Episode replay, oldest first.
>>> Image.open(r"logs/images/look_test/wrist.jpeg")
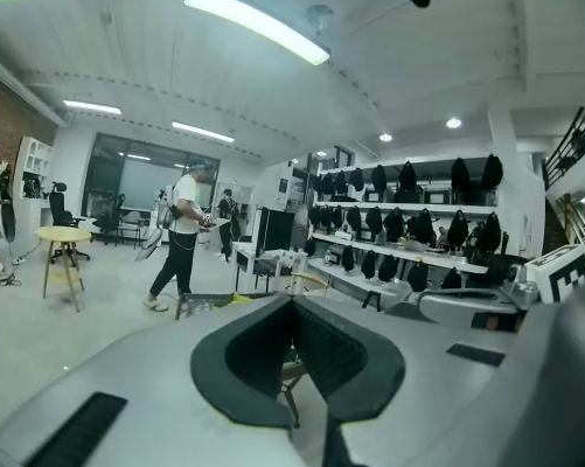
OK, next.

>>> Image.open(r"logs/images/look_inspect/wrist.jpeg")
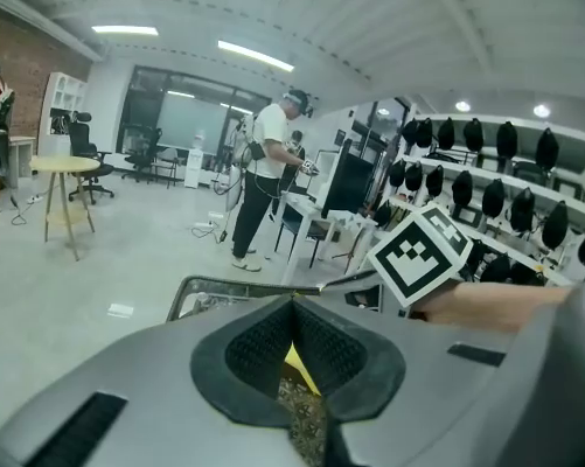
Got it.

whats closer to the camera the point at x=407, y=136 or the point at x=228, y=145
The point at x=407, y=136.

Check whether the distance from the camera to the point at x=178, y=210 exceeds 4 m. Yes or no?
No.

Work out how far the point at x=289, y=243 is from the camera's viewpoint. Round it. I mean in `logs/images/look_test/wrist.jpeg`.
~2.1 m.

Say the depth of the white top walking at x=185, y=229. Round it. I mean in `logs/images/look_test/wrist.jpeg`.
~1.6 m.

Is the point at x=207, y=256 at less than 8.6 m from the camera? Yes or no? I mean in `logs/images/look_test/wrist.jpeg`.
Yes.

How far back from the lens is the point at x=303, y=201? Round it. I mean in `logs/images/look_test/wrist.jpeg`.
~6.3 m.

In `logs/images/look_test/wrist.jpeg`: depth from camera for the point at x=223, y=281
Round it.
~2.7 m.

